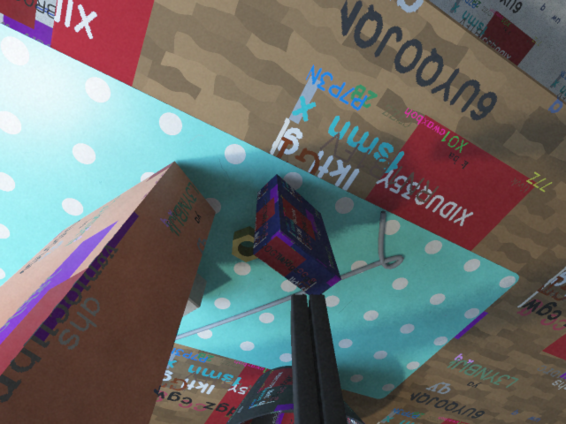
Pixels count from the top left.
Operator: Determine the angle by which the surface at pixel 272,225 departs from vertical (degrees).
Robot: 0°.
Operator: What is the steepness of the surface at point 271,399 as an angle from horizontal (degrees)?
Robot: 59°.
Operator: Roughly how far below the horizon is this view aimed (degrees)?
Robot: 61°.
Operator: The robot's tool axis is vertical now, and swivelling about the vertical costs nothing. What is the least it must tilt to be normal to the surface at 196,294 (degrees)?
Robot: 90°.
